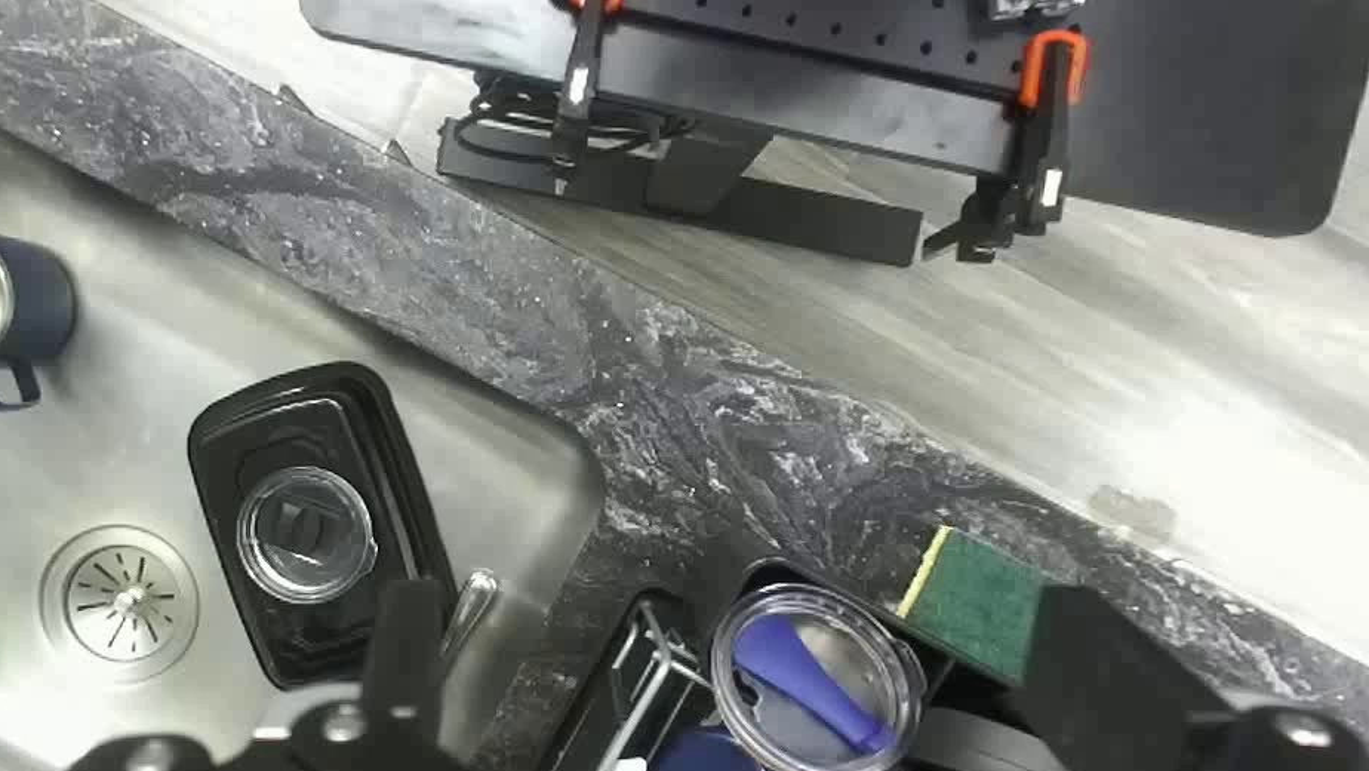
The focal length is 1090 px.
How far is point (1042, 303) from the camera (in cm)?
148.8
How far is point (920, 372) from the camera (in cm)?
149.9
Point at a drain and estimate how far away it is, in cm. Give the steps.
Position in the image: (116, 586)
Edge pixels: (52, 562), (191, 637)
Span in the image = √((191 - 52)² + (637 - 562)²) = 158 px
Actual span ≈ 11.3 cm
Depth = focal length × actual span / span in the image = 1090 × 11.3 / 158 = 78.0 cm
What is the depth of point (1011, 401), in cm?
150.7
